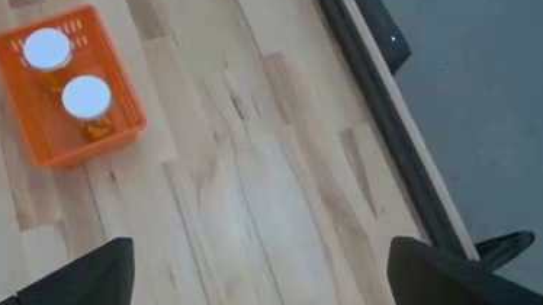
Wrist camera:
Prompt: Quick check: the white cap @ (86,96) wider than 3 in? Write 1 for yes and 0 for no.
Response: 0

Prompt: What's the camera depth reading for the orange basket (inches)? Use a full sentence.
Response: The orange basket appears at a camera distance of 19.7 in.

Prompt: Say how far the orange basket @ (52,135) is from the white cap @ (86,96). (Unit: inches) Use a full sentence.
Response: Measured in 3D, the distance from the orange basket @ (52,135) to the white cap @ (86,96) is 3.3 in.

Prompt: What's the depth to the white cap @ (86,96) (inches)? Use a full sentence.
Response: The camera sees the white cap @ (86,96) at a depth of 17.5 in.

